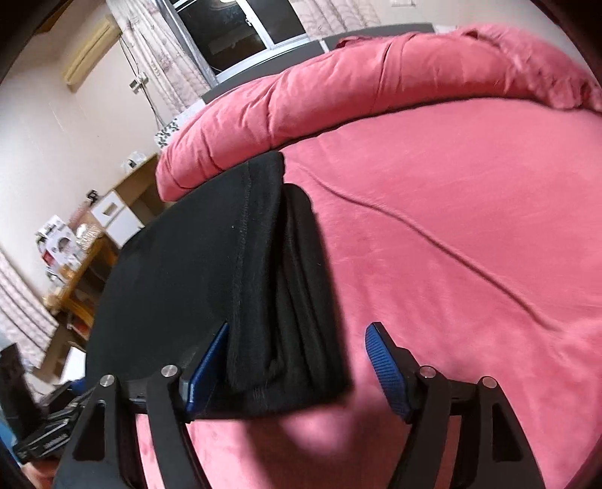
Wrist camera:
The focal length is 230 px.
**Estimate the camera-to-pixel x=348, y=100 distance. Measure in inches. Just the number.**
16.1

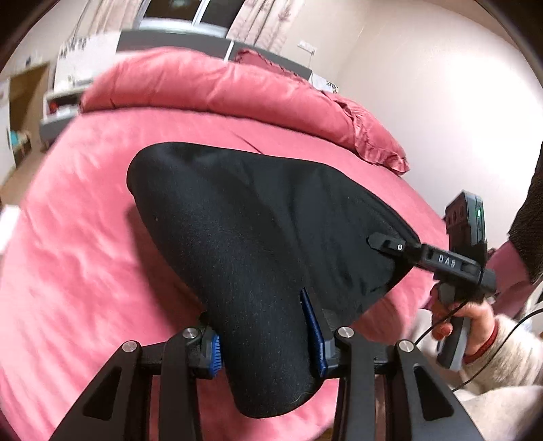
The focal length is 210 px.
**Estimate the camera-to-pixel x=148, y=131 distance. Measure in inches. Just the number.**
15.8

